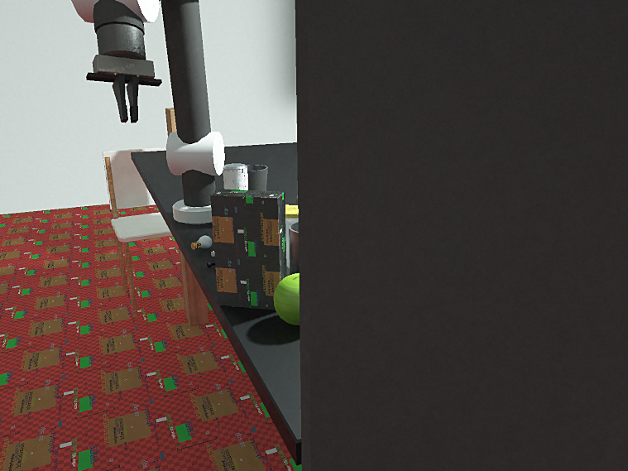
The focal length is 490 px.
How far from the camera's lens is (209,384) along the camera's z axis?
210.8 centimetres

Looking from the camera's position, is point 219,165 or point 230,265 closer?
point 230,265

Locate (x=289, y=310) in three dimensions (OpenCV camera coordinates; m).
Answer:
(-0.032, 0.098, 0.638)

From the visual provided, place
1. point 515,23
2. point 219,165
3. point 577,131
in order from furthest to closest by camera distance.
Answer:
1. point 219,165
2. point 577,131
3. point 515,23

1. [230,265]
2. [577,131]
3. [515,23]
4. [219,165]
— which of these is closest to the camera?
[515,23]

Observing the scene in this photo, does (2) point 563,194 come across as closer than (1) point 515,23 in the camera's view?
No

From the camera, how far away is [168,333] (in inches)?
99.52

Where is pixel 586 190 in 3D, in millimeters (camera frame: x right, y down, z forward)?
(239, -39, 433)

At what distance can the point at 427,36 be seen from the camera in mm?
326

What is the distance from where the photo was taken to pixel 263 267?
2.276ft

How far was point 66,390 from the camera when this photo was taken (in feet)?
6.80

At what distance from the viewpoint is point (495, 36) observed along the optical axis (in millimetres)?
348

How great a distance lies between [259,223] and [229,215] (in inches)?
1.70

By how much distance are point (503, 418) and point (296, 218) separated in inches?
26.10

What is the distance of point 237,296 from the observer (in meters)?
0.72

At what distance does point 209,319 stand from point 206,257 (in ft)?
6.00

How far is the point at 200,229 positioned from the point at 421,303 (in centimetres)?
76.9

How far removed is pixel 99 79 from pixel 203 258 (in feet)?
1.13

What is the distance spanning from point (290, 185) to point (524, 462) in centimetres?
110.8

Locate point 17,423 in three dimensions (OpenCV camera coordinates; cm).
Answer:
(-113.2, 71.8, 187.8)

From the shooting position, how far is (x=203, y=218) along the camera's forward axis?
1.11 m

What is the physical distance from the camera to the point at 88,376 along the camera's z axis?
85.44 inches
